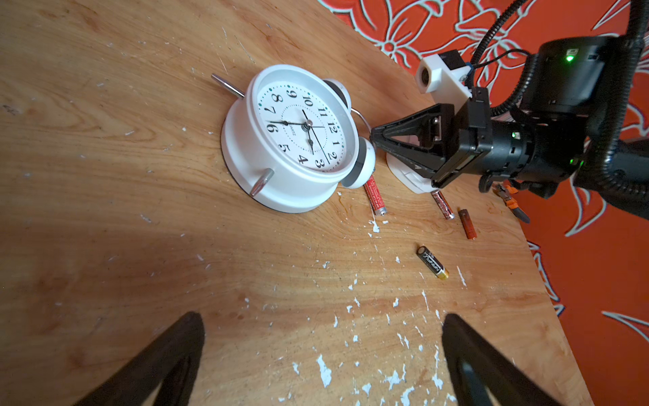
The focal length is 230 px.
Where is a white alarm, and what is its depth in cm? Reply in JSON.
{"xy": [291, 141], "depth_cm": 18.4}
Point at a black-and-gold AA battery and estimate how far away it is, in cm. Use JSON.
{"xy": [424, 254], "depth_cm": 28.3}
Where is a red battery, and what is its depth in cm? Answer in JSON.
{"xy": [379, 209], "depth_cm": 26.3}
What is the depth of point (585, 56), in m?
0.190
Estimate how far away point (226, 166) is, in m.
0.185
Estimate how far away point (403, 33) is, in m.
0.483
